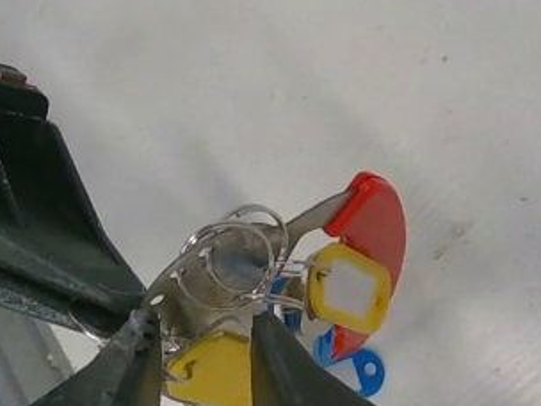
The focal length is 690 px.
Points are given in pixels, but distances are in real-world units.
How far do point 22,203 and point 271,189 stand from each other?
186 millimetres

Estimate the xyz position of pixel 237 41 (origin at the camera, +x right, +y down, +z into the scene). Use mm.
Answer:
(-19, -90, 392)

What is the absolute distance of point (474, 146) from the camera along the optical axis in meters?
0.32

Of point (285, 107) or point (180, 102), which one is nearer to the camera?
point (285, 107)

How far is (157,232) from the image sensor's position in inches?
15.00

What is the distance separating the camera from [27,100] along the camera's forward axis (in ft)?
0.69

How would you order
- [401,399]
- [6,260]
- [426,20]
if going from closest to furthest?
[6,260], [401,399], [426,20]

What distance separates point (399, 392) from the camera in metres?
0.30

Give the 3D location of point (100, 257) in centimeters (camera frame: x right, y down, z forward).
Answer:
(-4.4, 1.4, 17.5)

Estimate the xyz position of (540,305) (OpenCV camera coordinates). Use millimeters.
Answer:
(108, 42, 286)

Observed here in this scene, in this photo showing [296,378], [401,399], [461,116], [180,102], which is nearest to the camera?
[296,378]

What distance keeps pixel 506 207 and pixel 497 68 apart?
0.213 feet

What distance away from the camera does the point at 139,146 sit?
0.40 meters

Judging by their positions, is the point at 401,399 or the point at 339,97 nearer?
the point at 401,399

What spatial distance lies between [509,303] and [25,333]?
27.6 centimetres

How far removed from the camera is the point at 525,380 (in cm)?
28.0

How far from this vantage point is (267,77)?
37.7cm

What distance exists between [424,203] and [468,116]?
0.144 ft

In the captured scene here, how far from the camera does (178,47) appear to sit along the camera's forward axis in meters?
0.41

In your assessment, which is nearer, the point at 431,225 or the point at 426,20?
the point at 431,225

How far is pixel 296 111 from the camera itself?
0.36 metres

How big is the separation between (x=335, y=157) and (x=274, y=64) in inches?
2.64

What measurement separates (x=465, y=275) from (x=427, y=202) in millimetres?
37
